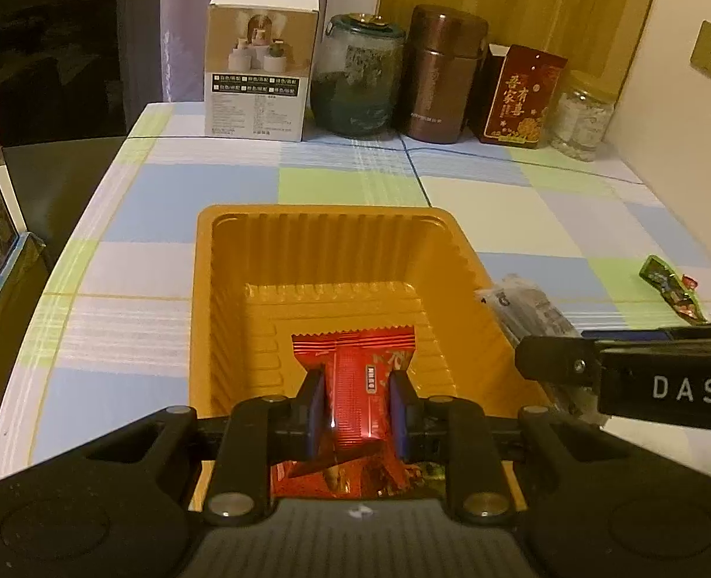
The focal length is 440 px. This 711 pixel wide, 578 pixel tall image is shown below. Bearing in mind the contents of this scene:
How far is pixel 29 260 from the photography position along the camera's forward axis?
29.10 inches

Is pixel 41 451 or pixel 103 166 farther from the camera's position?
pixel 103 166

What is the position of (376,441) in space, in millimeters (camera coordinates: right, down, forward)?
(7, 50, 136)

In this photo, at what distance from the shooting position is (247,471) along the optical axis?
71 mm

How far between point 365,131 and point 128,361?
43.4cm

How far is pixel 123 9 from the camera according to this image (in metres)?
0.532

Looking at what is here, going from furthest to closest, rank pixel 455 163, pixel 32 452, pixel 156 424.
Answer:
pixel 455 163, pixel 32 452, pixel 156 424

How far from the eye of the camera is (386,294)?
1.244 ft

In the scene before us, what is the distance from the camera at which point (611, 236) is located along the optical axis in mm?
507

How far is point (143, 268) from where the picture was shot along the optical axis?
1.160 feet

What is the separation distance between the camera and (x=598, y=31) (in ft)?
1.927

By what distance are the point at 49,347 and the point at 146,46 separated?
0.689 meters

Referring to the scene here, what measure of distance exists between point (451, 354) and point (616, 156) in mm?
655

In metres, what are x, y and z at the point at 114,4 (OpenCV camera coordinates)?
(-0.388, -0.450, 0.507)

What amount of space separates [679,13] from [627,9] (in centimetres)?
10.4

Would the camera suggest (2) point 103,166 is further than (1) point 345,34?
Yes

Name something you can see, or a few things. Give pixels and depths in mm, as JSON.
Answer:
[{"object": "orange plastic tray", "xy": [324, 222], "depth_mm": 345}, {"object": "plastic jar", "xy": [582, 118], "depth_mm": 611}, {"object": "white box", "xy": [259, 75], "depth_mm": 476}, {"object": "red snack packet", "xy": [356, 372], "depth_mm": 155}, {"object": "grey packet", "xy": [522, 302], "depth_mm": 189}, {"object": "red box", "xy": [522, 96], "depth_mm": 578}]

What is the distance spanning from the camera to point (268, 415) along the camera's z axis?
0.095 meters
